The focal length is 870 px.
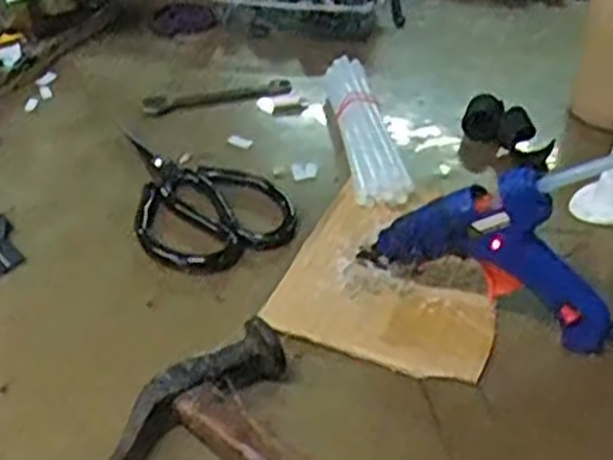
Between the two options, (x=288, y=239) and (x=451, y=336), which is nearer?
(x=451, y=336)

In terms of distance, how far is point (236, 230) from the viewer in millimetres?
566

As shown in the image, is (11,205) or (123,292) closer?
(123,292)

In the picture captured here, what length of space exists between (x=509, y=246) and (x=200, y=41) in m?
0.44

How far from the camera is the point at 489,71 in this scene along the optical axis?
33.57 inches

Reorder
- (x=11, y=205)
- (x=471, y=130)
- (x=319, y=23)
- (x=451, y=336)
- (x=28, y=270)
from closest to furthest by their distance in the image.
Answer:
1. (x=451, y=336)
2. (x=28, y=270)
3. (x=11, y=205)
4. (x=471, y=130)
5. (x=319, y=23)

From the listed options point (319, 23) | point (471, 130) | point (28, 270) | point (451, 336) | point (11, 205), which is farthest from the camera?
point (319, 23)

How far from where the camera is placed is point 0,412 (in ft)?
1.45

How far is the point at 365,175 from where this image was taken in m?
0.59

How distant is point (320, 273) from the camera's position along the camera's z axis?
53.4 centimetres

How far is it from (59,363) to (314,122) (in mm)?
296

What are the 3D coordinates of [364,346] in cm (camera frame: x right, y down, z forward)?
(3.2, 6.5, 48.4)

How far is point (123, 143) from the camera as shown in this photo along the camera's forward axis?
67.1 cm

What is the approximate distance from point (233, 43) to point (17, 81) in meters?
0.21

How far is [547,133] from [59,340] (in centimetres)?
48.8

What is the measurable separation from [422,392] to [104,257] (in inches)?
8.71

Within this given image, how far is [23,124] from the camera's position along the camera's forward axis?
692 mm

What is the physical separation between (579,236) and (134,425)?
1.093 feet

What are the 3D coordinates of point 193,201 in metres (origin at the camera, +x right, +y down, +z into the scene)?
(-0.077, -0.020, 0.593)

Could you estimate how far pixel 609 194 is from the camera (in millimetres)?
583

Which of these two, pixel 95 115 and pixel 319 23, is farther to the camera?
pixel 319 23

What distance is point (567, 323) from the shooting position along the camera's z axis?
477 millimetres

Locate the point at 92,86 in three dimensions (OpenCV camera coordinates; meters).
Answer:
(-0.186, -0.124, 0.747)
